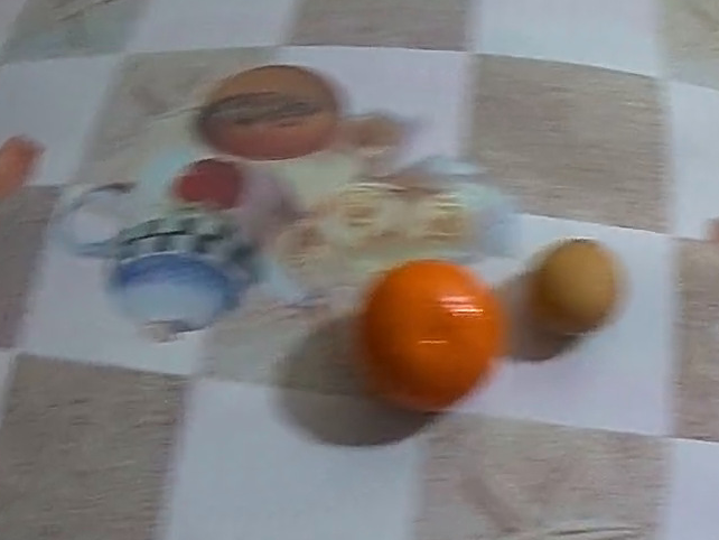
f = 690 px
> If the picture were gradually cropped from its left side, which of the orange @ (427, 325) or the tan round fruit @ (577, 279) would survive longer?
The tan round fruit
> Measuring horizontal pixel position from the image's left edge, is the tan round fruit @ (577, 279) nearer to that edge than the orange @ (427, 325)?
No
